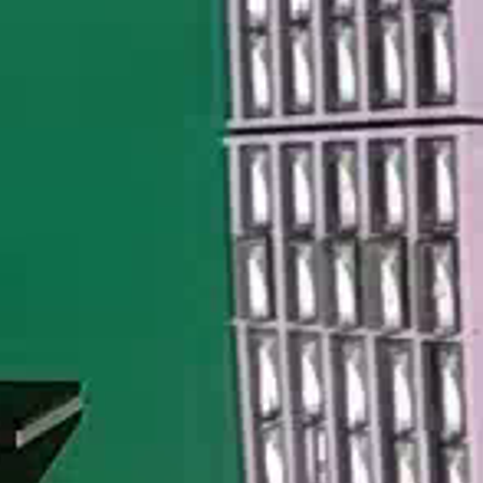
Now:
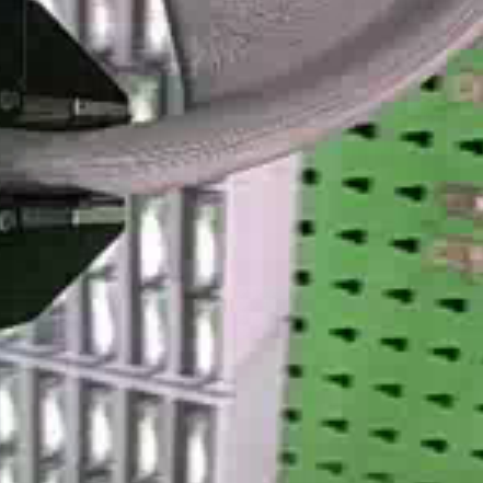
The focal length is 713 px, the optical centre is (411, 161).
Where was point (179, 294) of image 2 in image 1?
[427, 447]
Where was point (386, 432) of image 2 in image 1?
out of view
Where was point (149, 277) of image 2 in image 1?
[400, 431]
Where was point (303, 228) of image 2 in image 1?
out of view
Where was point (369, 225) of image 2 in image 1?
out of view
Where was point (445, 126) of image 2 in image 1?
out of view
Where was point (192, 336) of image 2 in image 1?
out of view
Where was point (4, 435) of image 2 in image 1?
out of view
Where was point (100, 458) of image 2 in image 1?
out of view
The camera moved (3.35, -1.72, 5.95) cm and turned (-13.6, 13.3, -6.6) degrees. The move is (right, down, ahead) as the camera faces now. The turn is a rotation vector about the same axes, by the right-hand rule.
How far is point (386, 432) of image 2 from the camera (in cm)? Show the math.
Match in image 1: out of view, so can't triangulate
Depth ≈ 69.6 cm
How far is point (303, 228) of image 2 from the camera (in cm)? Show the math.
Match in image 1: out of view, so can't triangulate
Depth ≈ 66.2 cm
